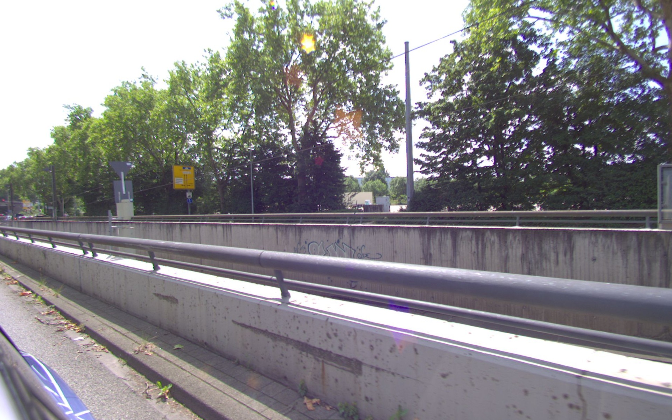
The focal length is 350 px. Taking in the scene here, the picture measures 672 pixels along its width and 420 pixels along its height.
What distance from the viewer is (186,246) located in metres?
19.7

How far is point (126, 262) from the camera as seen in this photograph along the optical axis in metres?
25.7

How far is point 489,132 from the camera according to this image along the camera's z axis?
1852 centimetres

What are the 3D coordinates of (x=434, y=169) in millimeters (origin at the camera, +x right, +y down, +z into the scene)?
(6341, -2310, 21415)

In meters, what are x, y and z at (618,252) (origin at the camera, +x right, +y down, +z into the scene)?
(6.10, 0.91, 7.41)

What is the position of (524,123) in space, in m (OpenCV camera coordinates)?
(9.80, -4.22, 17.71)

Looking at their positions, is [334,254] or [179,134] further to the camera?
[179,134]

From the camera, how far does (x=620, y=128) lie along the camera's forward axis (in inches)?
604

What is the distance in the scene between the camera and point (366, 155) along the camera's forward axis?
3475 cm

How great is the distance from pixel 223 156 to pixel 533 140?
31.0 meters

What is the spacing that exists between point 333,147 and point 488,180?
12523 mm

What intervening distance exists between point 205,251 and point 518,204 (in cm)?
1785

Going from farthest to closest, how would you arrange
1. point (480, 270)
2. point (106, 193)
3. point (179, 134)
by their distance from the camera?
point (106, 193) > point (179, 134) > point (480, 270)

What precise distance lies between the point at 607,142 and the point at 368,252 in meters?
13.1

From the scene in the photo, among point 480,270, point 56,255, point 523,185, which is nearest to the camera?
point 56,255

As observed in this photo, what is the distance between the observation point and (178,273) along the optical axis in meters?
20.4

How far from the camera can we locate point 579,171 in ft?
53.8

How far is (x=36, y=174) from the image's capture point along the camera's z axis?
2962 inches

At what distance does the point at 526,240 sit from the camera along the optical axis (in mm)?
8519

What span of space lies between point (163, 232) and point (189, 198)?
20.0m

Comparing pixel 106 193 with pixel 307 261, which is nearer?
pixel 307 261

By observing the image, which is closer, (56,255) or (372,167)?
(56,255)

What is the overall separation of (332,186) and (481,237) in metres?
20.4
